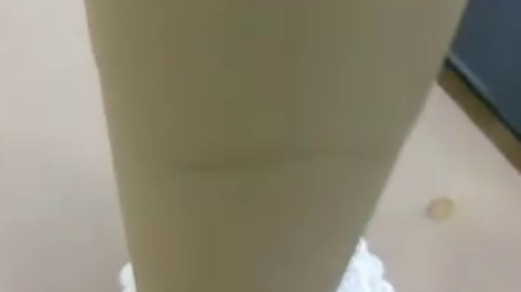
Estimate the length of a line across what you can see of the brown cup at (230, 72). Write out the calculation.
Actual size ≈ 6.9 cm
Edges: (86, 18), (406, 138)
Size in pixels = √((406 - 86)² + (138 - 18)²) = 342 px
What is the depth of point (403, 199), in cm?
27.4
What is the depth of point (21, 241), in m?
0.247
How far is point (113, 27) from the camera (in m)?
0.125
